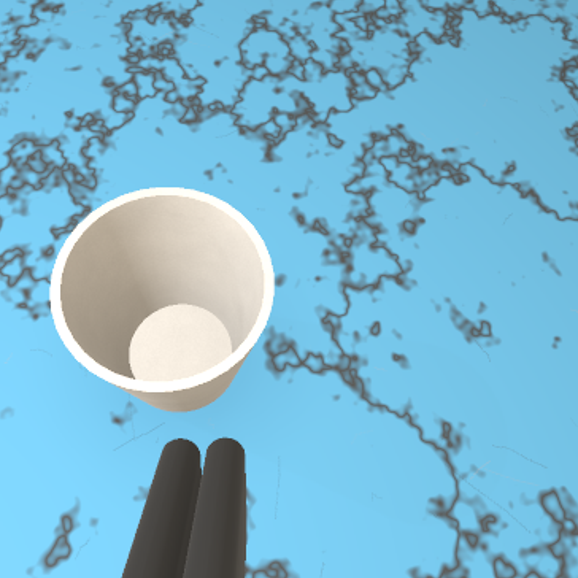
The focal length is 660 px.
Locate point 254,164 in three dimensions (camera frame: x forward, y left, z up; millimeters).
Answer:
(309, 16, 59)

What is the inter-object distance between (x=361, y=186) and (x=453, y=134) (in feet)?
0.189

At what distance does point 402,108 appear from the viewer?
32.9 cm

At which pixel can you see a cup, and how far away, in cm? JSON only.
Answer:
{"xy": [164, 294], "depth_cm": 26.6}

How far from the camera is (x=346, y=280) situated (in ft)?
0.952

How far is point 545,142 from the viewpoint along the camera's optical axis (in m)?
0.327

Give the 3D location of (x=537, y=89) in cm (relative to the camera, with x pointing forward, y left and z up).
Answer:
(34.0, -12.9, 10.4)

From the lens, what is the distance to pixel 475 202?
12.23 inches

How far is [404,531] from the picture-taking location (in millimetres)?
252

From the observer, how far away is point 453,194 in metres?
0.311

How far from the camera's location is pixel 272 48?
13.27 inches

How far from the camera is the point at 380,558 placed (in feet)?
0.813
